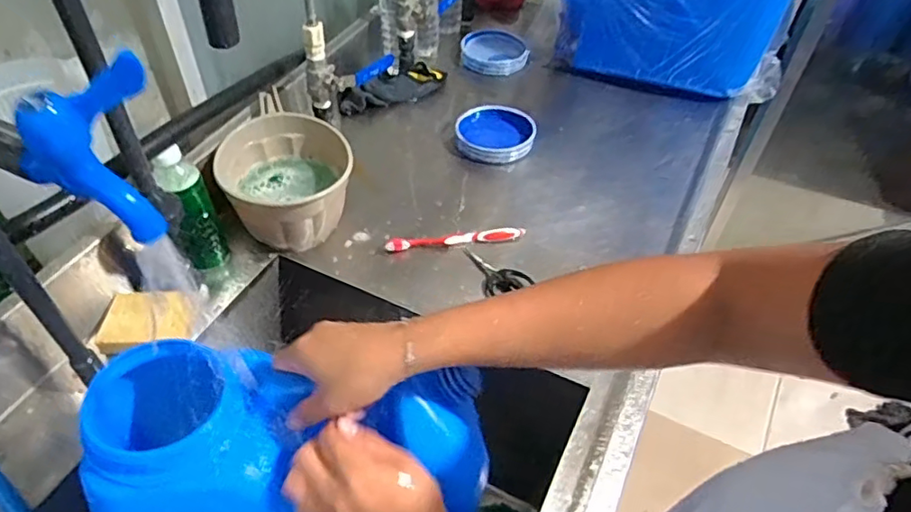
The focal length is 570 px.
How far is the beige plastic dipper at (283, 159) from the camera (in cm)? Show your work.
Edge pixels: (224, 139), (338, 225)
Real span ≈ 19.4 cm
Span in pixels = √((338 − 224)² + (225 − 139)²) = 143 px
Depth = focal length × real span ÷ span in pixels = 570 × 19.4 ÷ 143 = 77.3 cm
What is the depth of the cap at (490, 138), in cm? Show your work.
Edge pixels: (454, 134), (536, 134)
Real span ≈ 12.8 cm
Span in pixels = 536 − 454 = 82 px
Depth = focal length × real span ÷ span in pixels = 570 × 12.8 ÷ 82 = 89.0 cm
